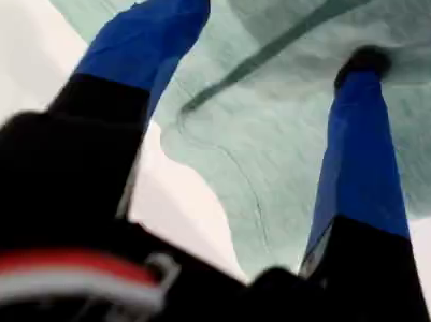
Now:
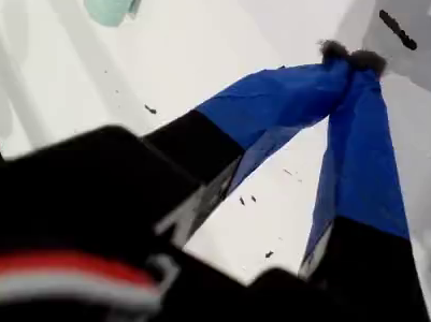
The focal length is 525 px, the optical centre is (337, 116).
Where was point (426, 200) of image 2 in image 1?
out of view
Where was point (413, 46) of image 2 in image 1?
out of view
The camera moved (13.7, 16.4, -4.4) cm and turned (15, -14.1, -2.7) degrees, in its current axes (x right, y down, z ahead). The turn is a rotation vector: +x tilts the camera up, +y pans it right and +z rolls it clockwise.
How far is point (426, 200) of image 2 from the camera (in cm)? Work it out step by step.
In image 1: out of view, so can't triangulate
Depth by eye ~ 16.2 cm
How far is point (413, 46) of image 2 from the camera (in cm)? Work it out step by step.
In image 1: out of view, so can't triangulate
Depth by eye ~ 15.0 cm
